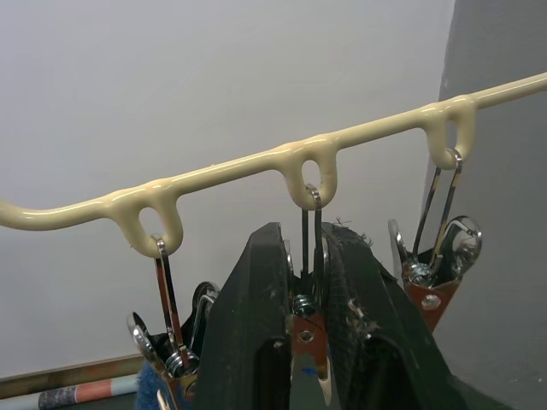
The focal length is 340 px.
farther from viewpoint the spot at pixel (215, 344) vs the spot at pixel (117, 49): the spot at pixel (117, 49)
farther from viewpoint the spot at pixel (273, 58) vs the spot at pixel (133, 209): the spot at pixel (273, 58)
farther from viewpoint the spot at pixel (53, 225) vs the spot at pixel (178, 32): the spot at pixel (178, 32)
distance the spot at pixel (133, 209) to the spot at pixel (215, 344): 48 mm
